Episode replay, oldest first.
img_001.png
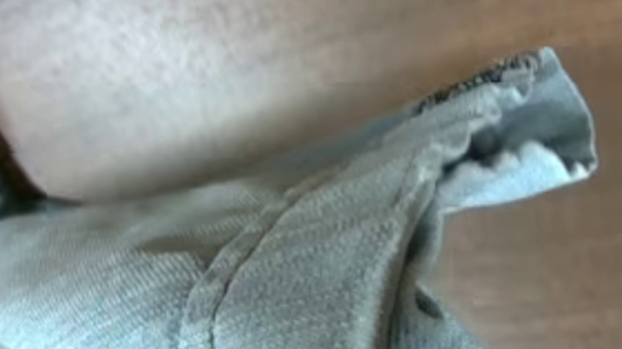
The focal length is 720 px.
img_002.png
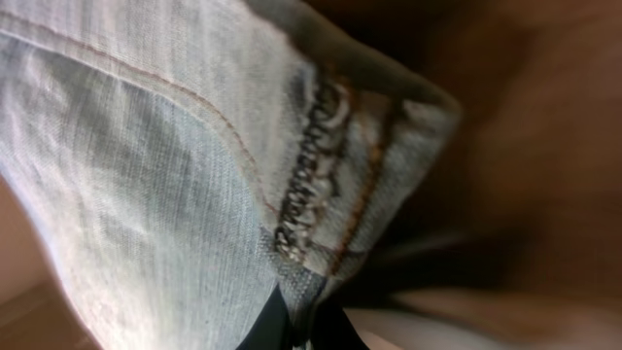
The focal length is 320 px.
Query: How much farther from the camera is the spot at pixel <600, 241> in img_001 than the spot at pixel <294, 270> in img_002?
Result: 0.157 metres.
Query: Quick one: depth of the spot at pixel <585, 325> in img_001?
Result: 0.252 metres.
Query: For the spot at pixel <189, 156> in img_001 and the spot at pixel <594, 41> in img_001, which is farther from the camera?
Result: The spot at pixel <189, 156> in img_001.
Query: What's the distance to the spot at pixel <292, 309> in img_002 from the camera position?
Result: 0.071 metres.
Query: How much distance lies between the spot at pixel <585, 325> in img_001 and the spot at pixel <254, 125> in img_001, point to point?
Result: 0.146 metres.
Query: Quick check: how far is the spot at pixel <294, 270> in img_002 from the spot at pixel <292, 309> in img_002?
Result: 0.013 metres.
